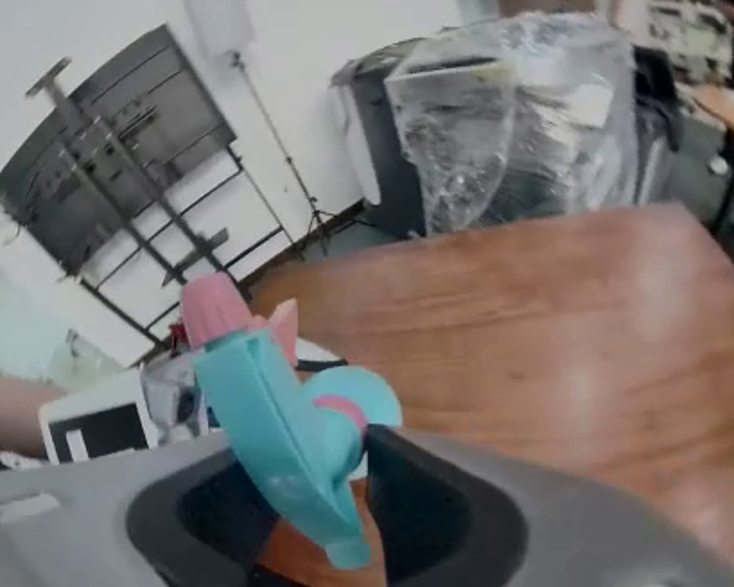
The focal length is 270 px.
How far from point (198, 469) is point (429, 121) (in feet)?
2.434

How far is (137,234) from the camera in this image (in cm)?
98.2

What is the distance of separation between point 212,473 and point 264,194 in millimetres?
1600

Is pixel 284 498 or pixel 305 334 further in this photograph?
pixel 305 334

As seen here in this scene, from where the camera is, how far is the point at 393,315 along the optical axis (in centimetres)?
44.9

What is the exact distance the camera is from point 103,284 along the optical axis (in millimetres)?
1165

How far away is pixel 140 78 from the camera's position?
73.5cm

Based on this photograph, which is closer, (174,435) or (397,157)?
(174,435)

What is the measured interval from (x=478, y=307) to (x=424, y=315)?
0.272 feet

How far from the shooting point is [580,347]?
1.025 ft

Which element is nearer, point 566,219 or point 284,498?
point 284,498

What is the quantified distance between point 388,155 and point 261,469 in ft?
4.568

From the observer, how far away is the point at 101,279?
1.141 m

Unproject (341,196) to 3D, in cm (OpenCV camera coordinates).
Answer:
(-15.8, -64.5, 173.9)

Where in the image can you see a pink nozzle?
(214, 309)

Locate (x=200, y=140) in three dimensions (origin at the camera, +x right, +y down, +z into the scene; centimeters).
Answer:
(-76.2, -72.0, 101.8)

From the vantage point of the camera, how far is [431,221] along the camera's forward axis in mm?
919

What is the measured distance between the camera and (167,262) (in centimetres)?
113.2
